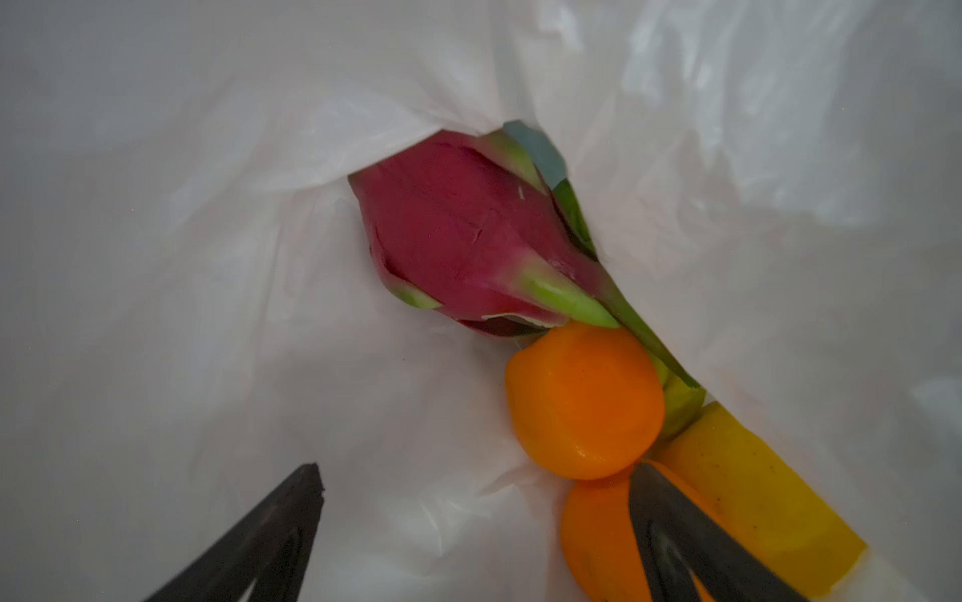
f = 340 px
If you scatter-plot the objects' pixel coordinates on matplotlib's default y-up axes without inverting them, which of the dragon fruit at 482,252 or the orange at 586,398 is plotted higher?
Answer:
the orange
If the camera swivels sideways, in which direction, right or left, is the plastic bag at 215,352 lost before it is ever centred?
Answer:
right
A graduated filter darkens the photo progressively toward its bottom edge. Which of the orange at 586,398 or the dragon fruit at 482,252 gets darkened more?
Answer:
the orange
